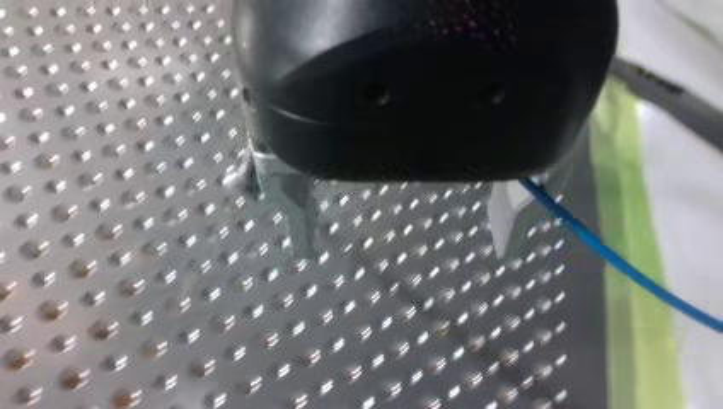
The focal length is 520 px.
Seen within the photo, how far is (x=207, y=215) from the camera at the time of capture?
0.247m

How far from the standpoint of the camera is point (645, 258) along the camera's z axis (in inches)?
14.02

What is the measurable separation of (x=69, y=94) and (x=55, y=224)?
7.5 cm

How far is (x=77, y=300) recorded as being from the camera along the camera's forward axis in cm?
20.5

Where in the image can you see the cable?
(614,256)

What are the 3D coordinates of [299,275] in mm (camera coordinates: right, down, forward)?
(-33, 26, 248)

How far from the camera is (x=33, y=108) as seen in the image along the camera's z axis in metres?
0.244

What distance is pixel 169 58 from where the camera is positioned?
0.293m

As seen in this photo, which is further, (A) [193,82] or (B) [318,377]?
(A) [193,82]

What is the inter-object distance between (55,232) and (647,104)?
1.531 ft

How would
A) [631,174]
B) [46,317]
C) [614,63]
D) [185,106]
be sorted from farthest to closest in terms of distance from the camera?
[614,63] → [631,174] → [185,106] → [46,317]

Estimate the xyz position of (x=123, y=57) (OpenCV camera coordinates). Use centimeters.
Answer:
(-13.2, -8.9, 28.1)

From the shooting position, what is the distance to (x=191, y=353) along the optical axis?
210 mm

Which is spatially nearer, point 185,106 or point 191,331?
point 191,331

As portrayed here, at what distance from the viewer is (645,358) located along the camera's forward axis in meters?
0.304

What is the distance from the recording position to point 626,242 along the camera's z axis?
358 millimetres

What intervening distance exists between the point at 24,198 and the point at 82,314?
0.059 m

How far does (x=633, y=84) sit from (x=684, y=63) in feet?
0.429
